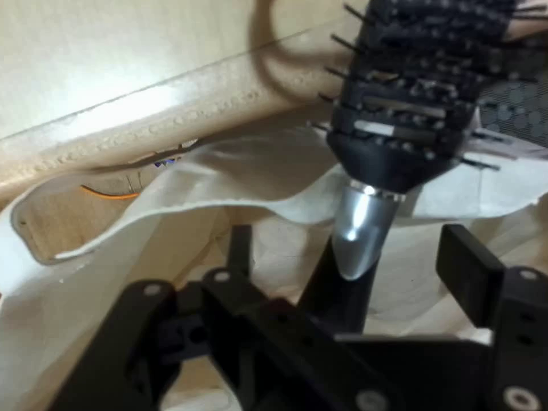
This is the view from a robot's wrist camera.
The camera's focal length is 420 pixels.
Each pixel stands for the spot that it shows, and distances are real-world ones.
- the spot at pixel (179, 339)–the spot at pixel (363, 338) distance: 4.9 centimetres
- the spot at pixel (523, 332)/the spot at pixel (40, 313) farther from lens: the spot at pixel (40, 313)
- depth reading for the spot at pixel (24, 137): 18.8 centimetres
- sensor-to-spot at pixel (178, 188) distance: 17.0 centimetres
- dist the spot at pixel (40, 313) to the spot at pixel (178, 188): 9.6 centimetres
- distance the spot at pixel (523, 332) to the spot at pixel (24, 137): 20.1 centimetres
